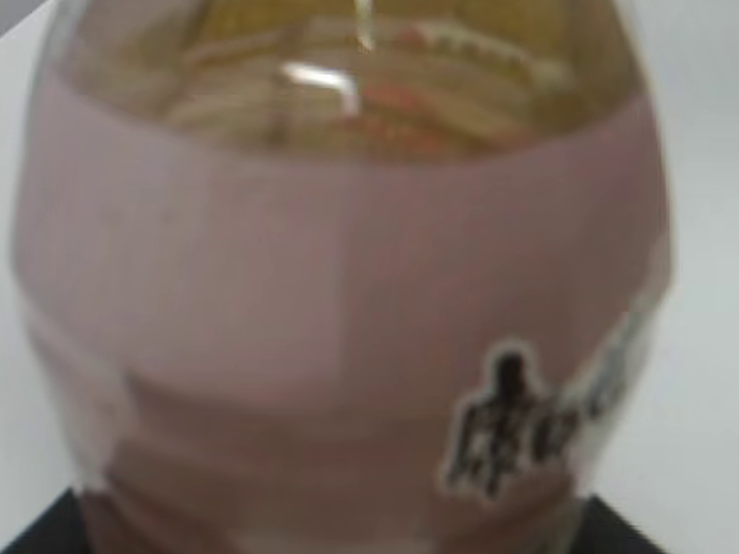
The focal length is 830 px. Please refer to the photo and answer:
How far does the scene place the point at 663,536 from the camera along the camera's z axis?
21.9 centimetres

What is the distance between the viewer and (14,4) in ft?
1.904

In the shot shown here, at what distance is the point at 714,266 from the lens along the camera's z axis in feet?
0.899

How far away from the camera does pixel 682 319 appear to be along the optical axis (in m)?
0.264

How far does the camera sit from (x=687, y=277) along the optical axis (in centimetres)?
27.4

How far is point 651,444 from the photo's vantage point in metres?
0.237

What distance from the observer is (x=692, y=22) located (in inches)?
14.07

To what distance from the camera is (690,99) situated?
0.327m

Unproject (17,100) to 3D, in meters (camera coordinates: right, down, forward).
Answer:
(-0.173, -0.087, 0.398)

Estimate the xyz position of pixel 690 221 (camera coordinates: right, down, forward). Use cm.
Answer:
(10.6, -1.9, 28.8)

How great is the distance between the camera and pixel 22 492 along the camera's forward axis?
0.251 metres
